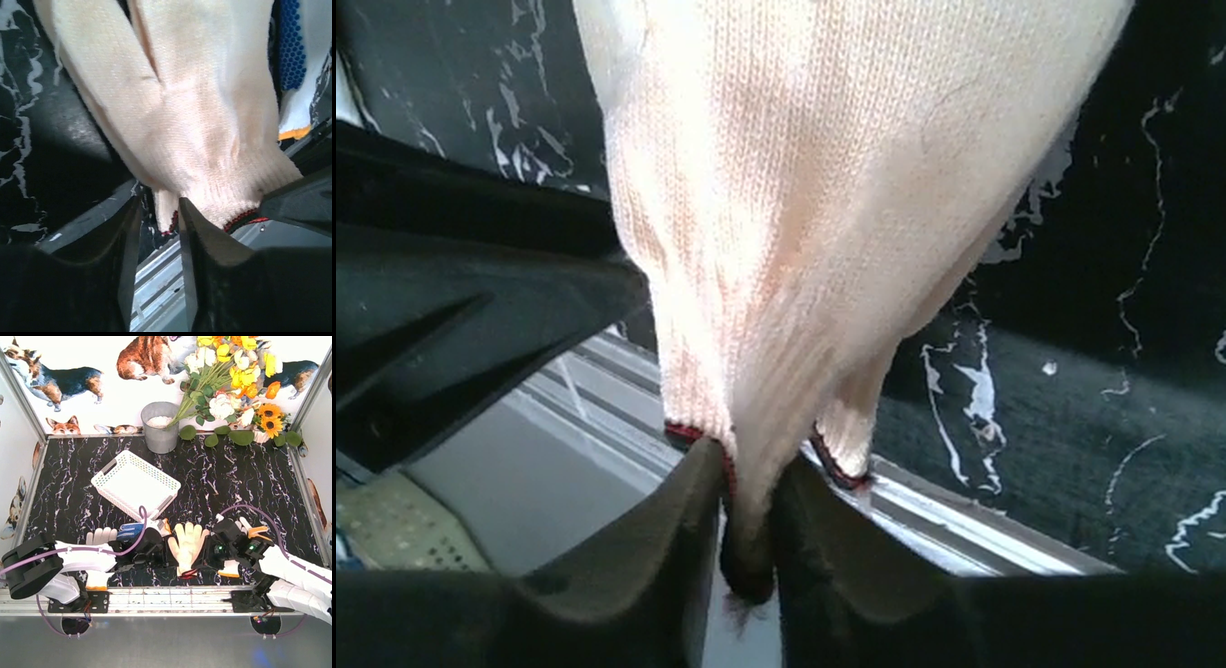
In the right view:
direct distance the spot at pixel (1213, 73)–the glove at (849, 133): 2.1 inches
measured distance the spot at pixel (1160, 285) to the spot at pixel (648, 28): 4.1 inches
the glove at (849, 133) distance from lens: 4.6 inches
